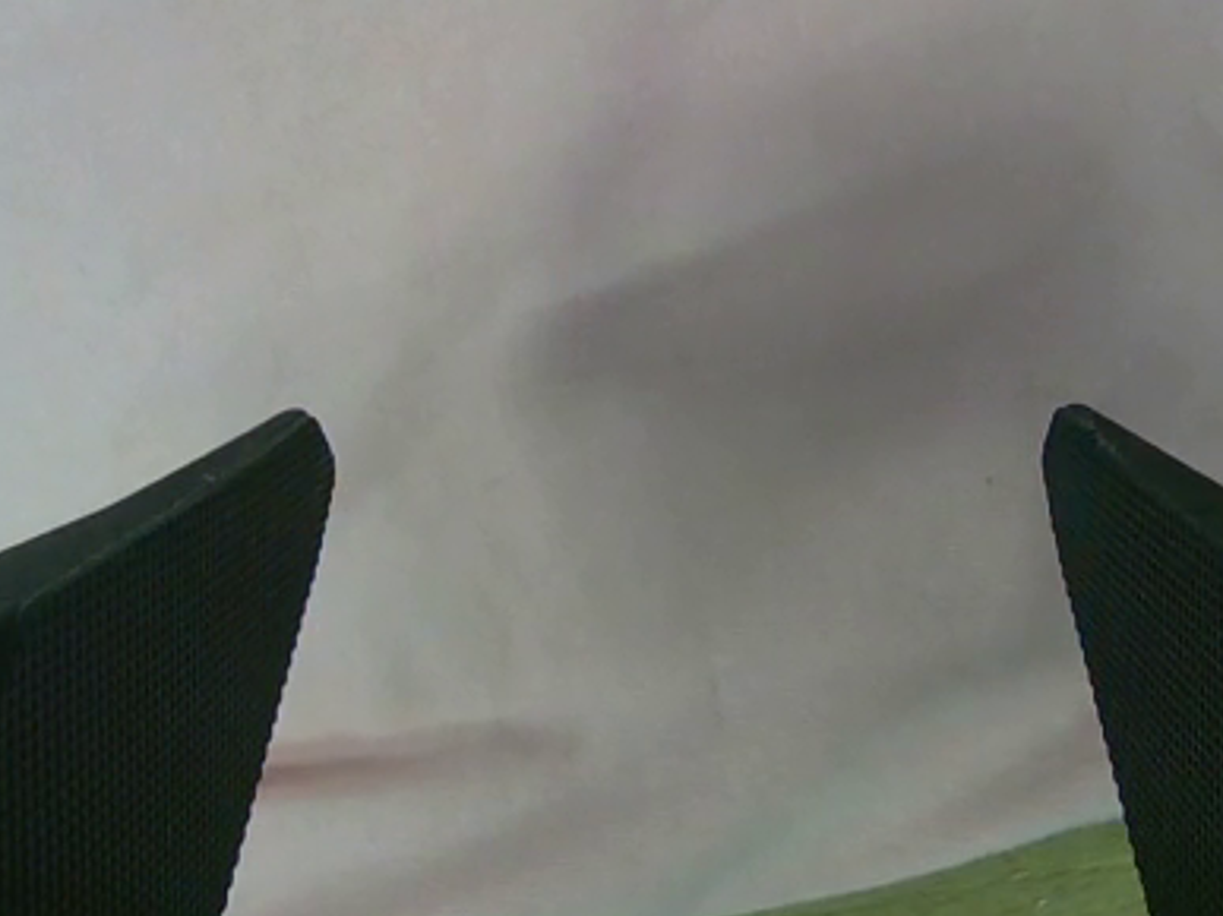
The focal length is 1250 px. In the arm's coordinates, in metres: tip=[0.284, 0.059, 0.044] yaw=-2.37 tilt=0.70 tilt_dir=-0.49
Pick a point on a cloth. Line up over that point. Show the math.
Cloth: pixel (668, 17)
Where the gripper would land: (740, 368)
Offset right in the picture ≈ -0.009 m
Offset up in the picture ≈ 0.049 m
Picture right, in the arm's axes = (cos(yaw), sin(yaw)) = (cos(-2.37), sin(-2.37)) = (-0.717, -0.697)
Picture up, in the arm's axes = (-sin(yaw), cos(yaw)) = (0.697, -0.717)
Move = offset right × picture right + offset up × picture up = -0.009 × (-0.717, -0.697) + 0.049 × (0.697, -0.717) = (0.041, -0.029) m
Goal = tip + move = (0.284, 0.059) + (0.041, -0.029) = (0.325, 0.030) m
Distance to move = √(0.041² + (-0.029)²) = 0.050 m
Lined up before the move (within 0.02 m)? 0.050 ≥ 0.02, so no
